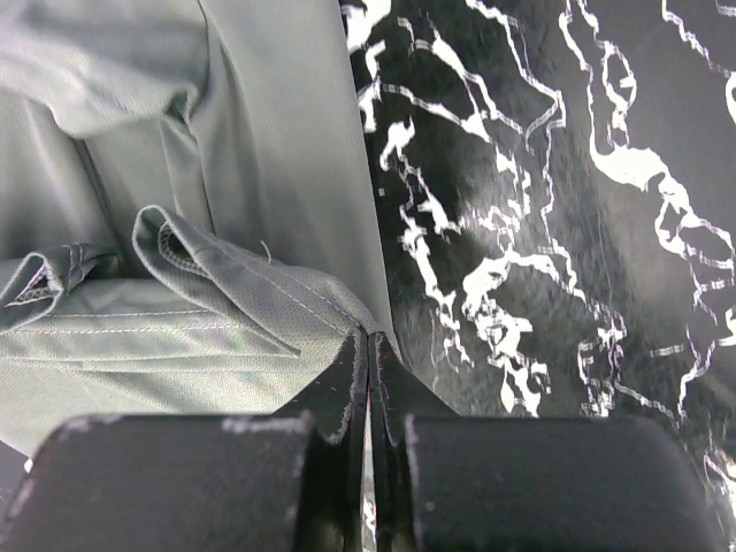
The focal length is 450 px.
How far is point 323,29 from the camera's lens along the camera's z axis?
7.42 inches

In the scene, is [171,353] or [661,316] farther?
[661,316]

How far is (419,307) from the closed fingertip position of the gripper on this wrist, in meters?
0.083

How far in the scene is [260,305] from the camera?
15.8cm

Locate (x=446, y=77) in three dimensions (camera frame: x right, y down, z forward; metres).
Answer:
(0.032, -0.088, 0.193)

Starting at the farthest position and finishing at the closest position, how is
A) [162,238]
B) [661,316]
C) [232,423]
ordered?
[661,316], [162,238], [232,423]

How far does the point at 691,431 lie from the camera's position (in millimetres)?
234

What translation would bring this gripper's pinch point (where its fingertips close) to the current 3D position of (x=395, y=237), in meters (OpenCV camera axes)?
(0.013, -0.040, 0.069)

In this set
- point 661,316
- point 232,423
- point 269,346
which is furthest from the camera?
point 661,316

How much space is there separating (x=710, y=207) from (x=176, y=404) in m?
0.257

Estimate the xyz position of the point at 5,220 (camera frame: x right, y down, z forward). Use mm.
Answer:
(-187, -31, 227)

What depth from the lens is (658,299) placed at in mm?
213

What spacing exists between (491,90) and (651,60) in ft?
0.212

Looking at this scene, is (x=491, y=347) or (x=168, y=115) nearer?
(x=168, y=115)

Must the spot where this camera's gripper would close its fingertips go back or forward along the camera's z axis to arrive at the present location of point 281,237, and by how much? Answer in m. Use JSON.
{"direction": "forward", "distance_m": 0.065}

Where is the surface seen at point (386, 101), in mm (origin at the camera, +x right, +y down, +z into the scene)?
(6, -79, 199)

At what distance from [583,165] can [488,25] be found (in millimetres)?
72

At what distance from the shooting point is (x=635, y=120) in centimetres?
19.0

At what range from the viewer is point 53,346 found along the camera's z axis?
0.194 meters

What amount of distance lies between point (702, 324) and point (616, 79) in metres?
0.123

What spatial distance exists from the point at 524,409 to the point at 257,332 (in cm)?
15.4

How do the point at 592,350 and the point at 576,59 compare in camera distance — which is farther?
the point at 592,350

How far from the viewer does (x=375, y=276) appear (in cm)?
21.9

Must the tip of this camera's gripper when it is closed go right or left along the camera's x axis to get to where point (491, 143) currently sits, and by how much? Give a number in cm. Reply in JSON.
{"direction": "right", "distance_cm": 5.5}

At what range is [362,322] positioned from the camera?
0.151 m

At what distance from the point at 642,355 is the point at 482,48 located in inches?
6.52

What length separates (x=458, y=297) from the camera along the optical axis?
22.4 centimetres
